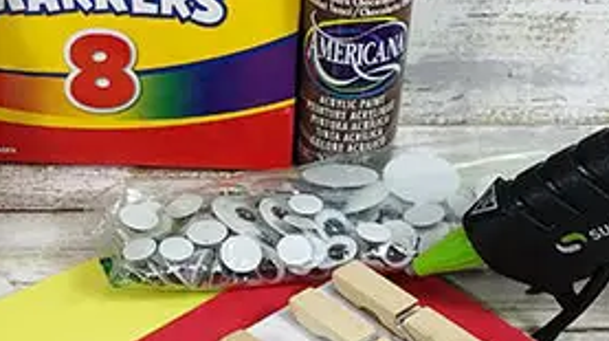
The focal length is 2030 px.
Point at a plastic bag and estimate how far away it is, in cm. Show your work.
Location: (293, 218)
Edge pixels: (104, 249), (539, 157)
Span in pixels = sqrt((539 - 104)^2 + (249 - 157)^2) = 445 px
Physical span ≈ 15.3 cm
Depth = focal length * physical span / span in pixels = 2030 * 15.3 / 445 = 69.8 cm
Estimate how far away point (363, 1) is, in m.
0.682
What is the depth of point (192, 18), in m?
0.711
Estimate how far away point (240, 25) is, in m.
0.711
